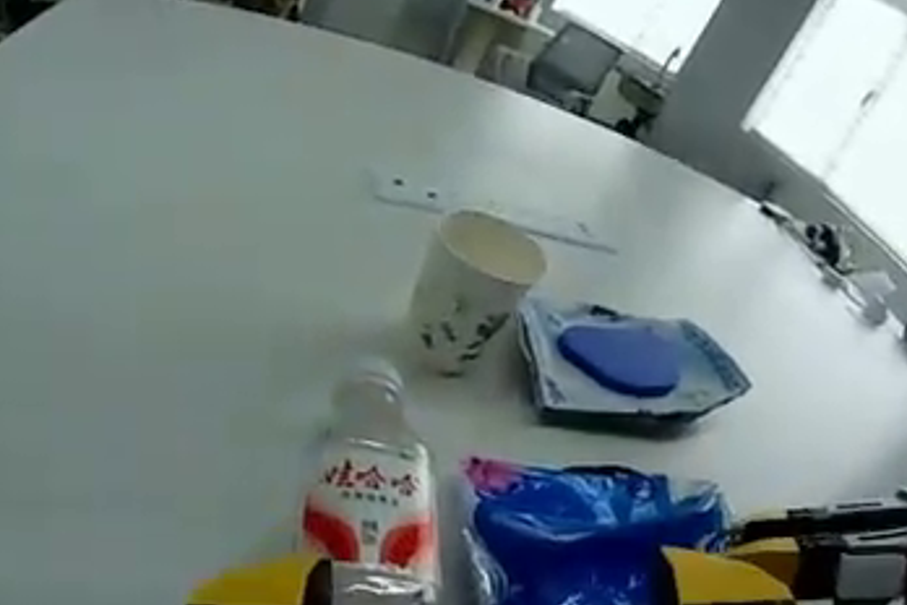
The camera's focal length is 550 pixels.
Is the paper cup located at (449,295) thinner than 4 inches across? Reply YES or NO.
YES
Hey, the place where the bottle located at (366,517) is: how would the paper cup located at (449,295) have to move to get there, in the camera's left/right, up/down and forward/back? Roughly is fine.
Left 1 inch; down 3 inches; back 5 inches
